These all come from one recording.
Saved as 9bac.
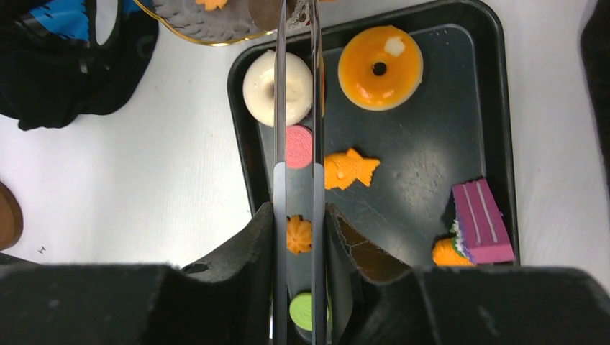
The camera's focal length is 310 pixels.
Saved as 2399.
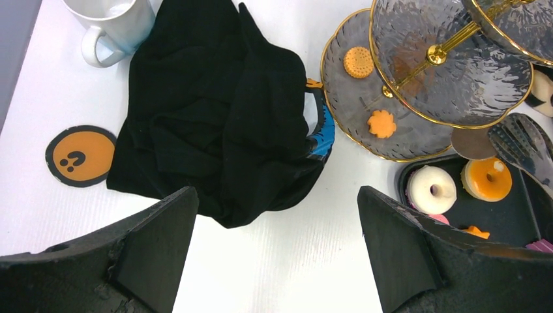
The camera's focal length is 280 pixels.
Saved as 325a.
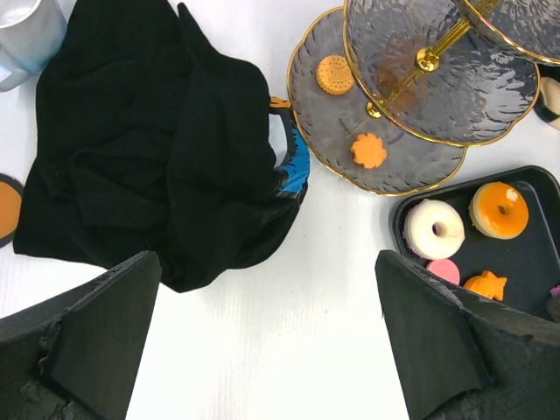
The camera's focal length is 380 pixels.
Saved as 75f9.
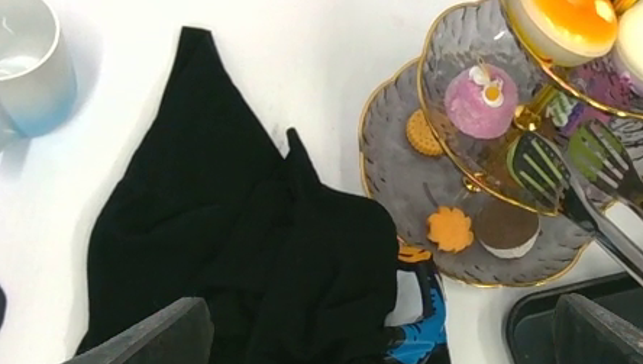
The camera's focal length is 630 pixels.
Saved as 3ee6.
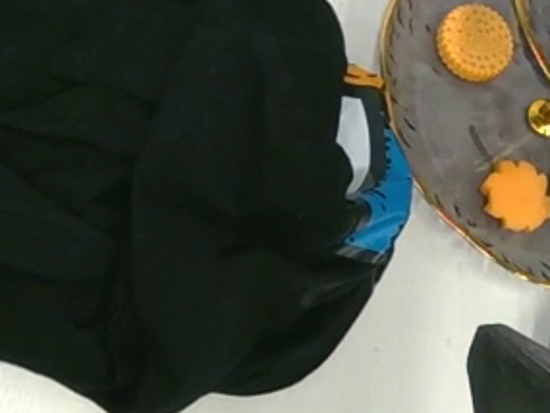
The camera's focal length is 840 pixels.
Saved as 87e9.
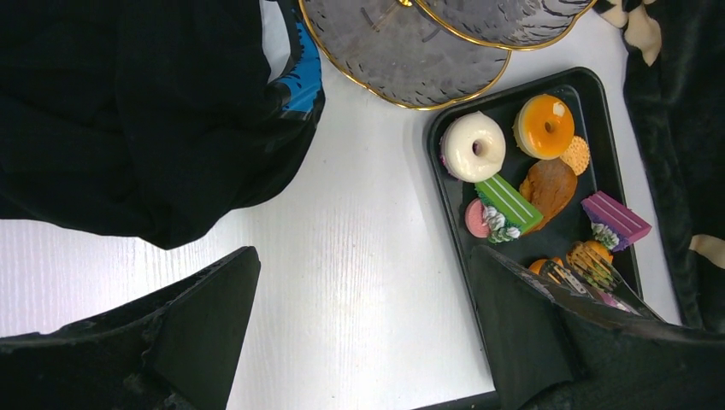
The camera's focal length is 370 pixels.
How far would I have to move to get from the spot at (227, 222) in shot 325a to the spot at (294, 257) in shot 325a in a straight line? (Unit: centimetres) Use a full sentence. The actual distance between the spot at (227, 222) in shot 325a and the spot at (294, 257) in shot 325a is close to 11 cm.
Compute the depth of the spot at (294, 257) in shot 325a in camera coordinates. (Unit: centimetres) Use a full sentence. The estimated depth of the spot at (294, 257) in shot 325a from the camera is 42 cm.
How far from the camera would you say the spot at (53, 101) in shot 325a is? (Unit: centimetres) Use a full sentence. The scene depth at the spot at (53, 101) in shot 325a is 37 cm.
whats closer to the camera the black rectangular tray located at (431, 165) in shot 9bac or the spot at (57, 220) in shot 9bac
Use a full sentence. When the black rectangular tray located at (431, 165) in shot 9bac and the spot at (57, 220) in shot 9bac are compared by distance to the camera, the closer is the black rectangular tray located at (431, 165) in shot 9bac.
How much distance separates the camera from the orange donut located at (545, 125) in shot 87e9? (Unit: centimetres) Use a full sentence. From where the picture was taken, the orange donut located at (545, 125) in shot 87e9 is about 39 cm away.
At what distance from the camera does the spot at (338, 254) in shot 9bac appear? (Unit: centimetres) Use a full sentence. The depth of the spot at (338, 254) in shot 9bac is 9 cm.
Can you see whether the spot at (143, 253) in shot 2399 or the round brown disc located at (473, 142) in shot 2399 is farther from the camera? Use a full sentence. Comparing how far the spot at (143, 253) in shot 2399 and the round brown disc located at (473, 142) in shot 2399 are from the camera, the farther is the round brown disc located at (473, 142) in shot 2399.
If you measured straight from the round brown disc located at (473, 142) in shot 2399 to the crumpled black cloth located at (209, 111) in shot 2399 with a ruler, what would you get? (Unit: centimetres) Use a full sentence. Taking depth into account, the round brown disc located at (473, 142) in shot 2399 and the crumpled black cloth located at (209, 111) in shot 2399 are 33 cm apart.
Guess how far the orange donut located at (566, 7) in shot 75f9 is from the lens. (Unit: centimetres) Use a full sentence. The orange donut located at (566, 7) in shot 75f9 has a depth from the camera of 35 cm.
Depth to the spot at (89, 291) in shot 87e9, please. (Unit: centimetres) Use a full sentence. The depth of the spot at (89, 291) in shot 87e9 is 29 cm.
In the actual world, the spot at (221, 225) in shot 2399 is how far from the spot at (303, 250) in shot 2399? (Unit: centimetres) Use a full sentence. Measured point to point, the spot at (221, 225) in shot 2399 and the spot at (303, 250) in shot 2399 are 12 cm apart.
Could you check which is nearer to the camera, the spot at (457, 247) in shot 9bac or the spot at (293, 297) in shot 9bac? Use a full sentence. Comparing how far the spot at (457, 247) in shot 9bac and the spot at (293, 297) in shot 9bac are from the camera, the nearer is the spot at (457, 247) in shot 9bac.
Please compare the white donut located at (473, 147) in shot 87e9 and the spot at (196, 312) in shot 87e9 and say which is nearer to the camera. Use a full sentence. Between the white donut located at (473, 147) in shot 87e9 and the spot at (196, 312) in shot 87e9, the one that comes first in depth is the spot at (196, 312) in shot 87e9.
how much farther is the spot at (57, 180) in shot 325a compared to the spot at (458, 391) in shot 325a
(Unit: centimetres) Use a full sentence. The distance from the camera to the spot at (57, 180) in shot 325a exceeds that to the spot at (458, 391) in shot 325a by 27 cm.
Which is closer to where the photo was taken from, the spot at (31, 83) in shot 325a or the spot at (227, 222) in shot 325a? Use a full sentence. From the camera's viewpoint, the closer of the spot at (31, 83) in shot 325a and the spot at (227, 222) in shot 325a is the spot at (227, 222) in shot 325a.
